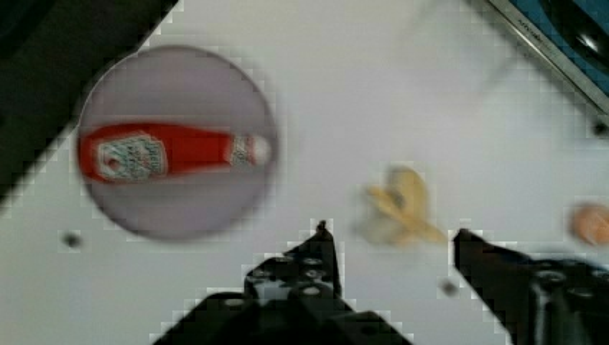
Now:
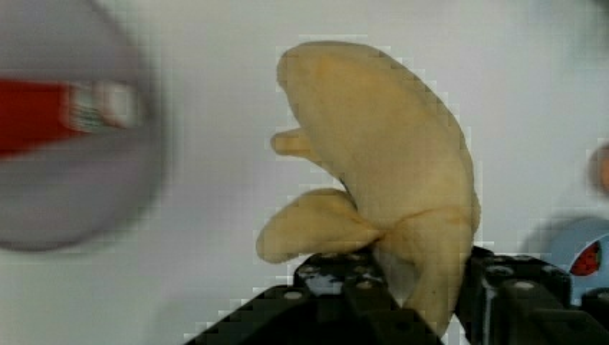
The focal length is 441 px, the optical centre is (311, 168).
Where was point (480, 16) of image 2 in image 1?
[349, 15]
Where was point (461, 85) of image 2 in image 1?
[332, 61]
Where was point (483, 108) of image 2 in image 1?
[345, 78]
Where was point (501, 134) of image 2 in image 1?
[356, 97]
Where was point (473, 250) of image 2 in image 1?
on the gripper
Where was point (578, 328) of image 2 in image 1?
on the gripper
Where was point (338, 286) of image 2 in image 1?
on the gripper
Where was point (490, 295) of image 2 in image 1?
on the gripper
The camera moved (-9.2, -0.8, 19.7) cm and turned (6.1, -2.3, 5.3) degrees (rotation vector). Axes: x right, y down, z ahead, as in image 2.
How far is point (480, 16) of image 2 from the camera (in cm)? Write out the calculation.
Match in image 1: (349, 15)
Lens distortion: small
With the camera's turn undone = (349, 15) rotated by (-6.1, 2.3, -5.3) degrees = (354, 62)
Parallax in x = 354 − 480 = -126 px
Pixels from centre = 354 − 311 = 43 px
Depth = (focal length × move right − pixels from centre × move ahead) / parallax = (441 × (-9.2) − 43 × 19.7) / (-126) = (-4057.2 − 847.1) / (-126) = -4904.3 / (-126) = 38.9 cm
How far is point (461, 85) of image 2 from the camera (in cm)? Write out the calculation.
Match in image 1: (332, 61)
Lens distortion: small
With the camera's turn undone = (332, 61) rotated by (-6.1, 2.3, -5.3) degrees = (342, 107)
Parallax in x = 342 − 461 = -119 px
Pixels from centre = 342 − 311 = 31 px
Depth = (focal length × move right − pixels from centre × move ahead) / parallax = (441 × (-9.2) − 31 × 19.7) / (-119) = (-4057.2 − 610.7) / (-119) = -4667.9 / (-119) = 39.2 cm
